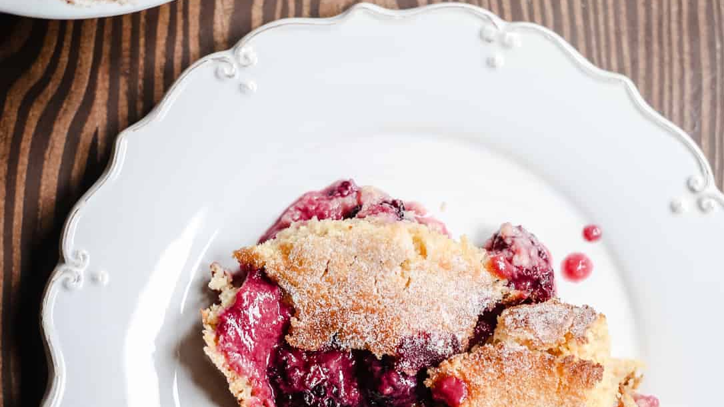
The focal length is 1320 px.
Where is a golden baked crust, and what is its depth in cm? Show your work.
Pixel: (377, 284)
Edges: (240, 263), (511, 299)
Size in the image = sqrt((511 - 240)^2 + (299 - 263)^2) = 273 px
Physical size ≈ 9.9 cm
Depth = focal length * physical size / size in the image = 1320 * 9.9 / 273 = 47.9 cm
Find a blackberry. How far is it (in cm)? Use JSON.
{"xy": [313, 392], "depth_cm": 48.2}
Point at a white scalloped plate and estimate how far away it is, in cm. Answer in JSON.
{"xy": [480, 173], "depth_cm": 52.0}
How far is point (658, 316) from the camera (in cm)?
51.9
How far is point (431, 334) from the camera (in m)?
0.484
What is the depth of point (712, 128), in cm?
53.4
